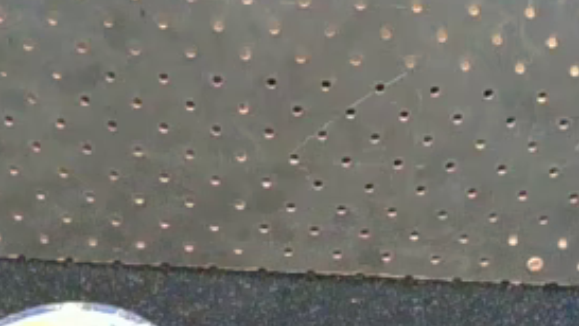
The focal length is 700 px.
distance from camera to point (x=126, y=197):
351 millimetres
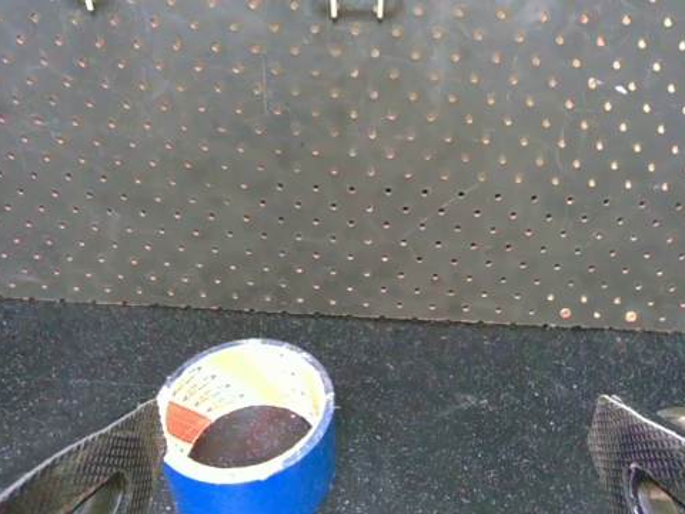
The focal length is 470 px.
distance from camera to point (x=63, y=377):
321 millimetres
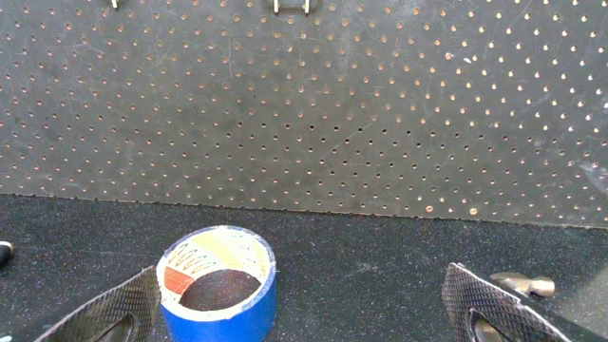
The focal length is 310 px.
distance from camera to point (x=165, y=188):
367 millimetres
